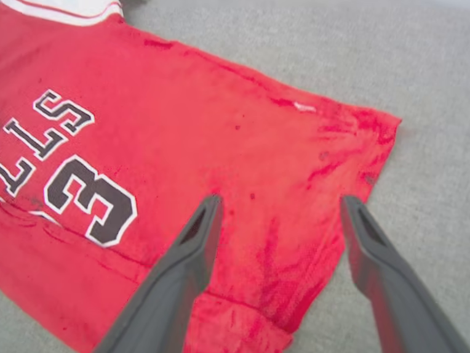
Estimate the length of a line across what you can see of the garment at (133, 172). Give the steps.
Physical size ≈ 24.7 cm
Edges: (50, 330), (198, 50)
Size in pixels = √((198 − 50)² + (330 − 50)²) = 317 px
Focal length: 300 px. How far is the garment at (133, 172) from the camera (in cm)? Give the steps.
Depth = focal length × physical size ÷ size in pixels = 300 × 24.7 ÷ 317 = 23.4 cm
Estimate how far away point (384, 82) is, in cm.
26.2
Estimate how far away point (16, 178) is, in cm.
23.8
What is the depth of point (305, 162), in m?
0.230
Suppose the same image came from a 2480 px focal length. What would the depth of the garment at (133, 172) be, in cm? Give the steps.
Depth = focal length × physical size ÷ size in pixels = 2480 × 24.7 ÷ 317 = 193.2 cm
